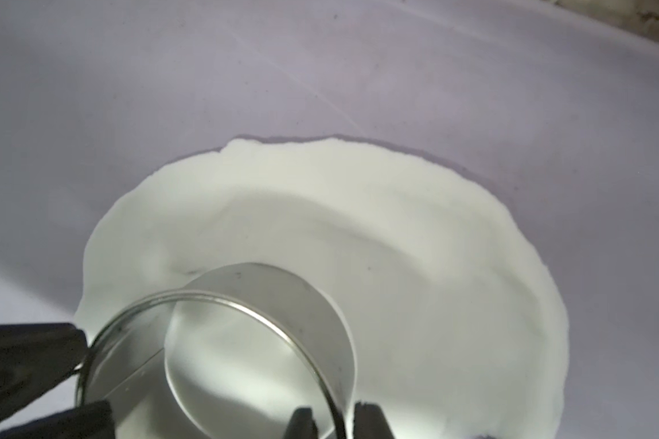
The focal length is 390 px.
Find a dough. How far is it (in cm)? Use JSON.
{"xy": [394, 234], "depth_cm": 11.9}
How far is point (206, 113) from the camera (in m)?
0.129
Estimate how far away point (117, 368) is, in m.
0.118
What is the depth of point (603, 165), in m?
0.107
